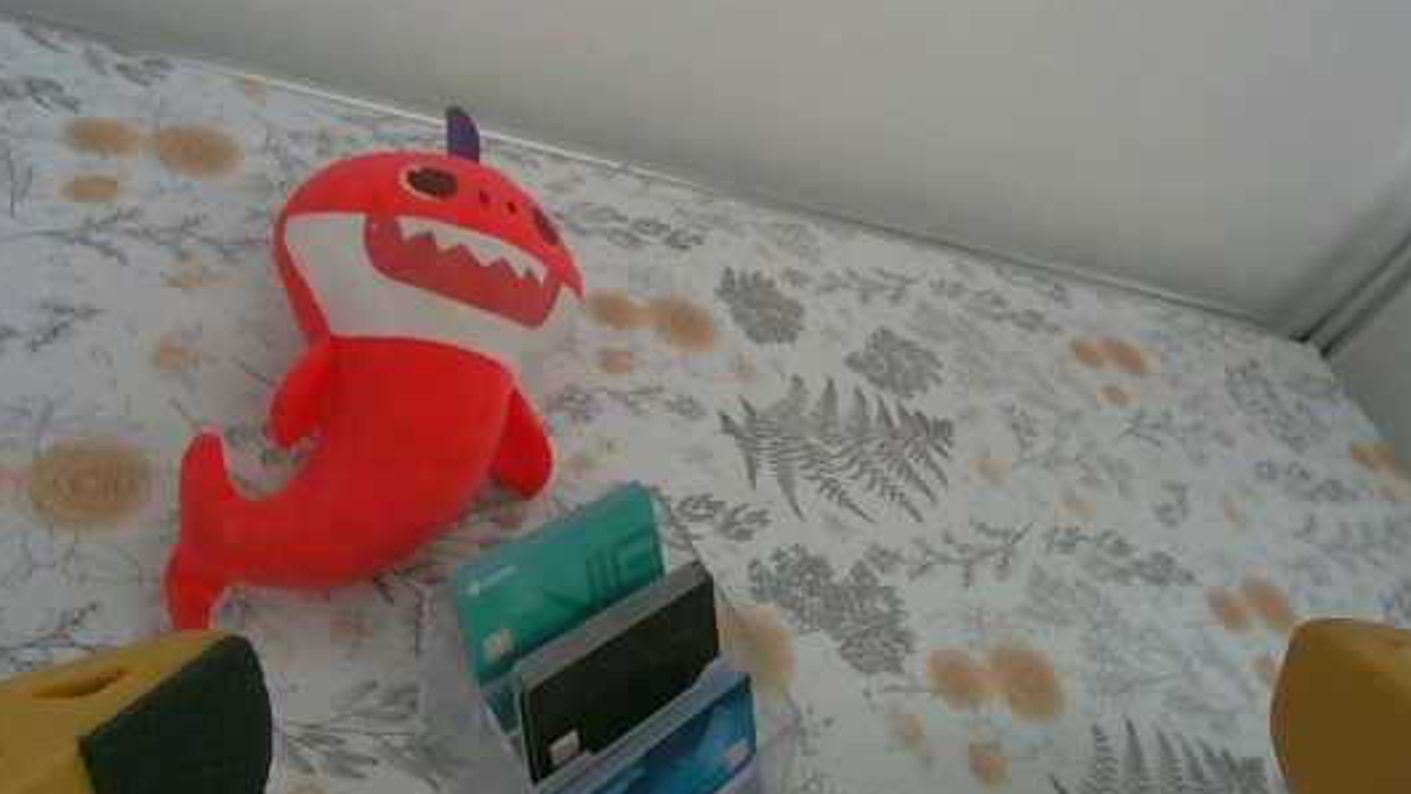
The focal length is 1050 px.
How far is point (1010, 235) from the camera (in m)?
0.856
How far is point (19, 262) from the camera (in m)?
0.432
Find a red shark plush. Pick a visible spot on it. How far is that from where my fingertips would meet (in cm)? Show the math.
Where the fingertips would meet: pixel (766, 679), depth ≈ 9.3 cm
Red shark plush: pixel (398, 355), depth ≈ 39.3 cm
Forward = object depth - fingertip depth = 39.3 - 9.3 = 30.0 cm
Right of the fingertips ≈ -13.2 cm
Down from the fingertips ≈ -1.0 cm
Straight-line distance = sqrt(forward^2 + right^2 + down^2) = sqrt(30.0^2 + (-13.2)^2 + (-1.0)^2) = 32.8 cm
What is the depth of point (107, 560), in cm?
36.1
